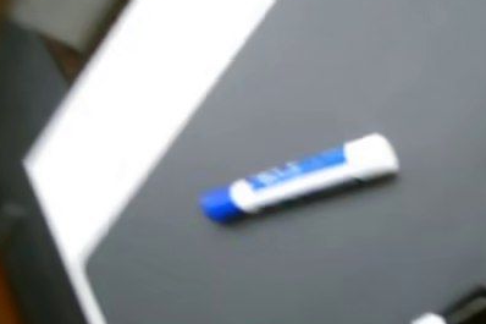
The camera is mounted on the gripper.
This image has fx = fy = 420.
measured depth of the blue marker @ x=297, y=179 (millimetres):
238
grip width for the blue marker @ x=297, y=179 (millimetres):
21
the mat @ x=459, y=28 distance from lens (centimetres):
21
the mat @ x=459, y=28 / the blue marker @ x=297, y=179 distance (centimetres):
11
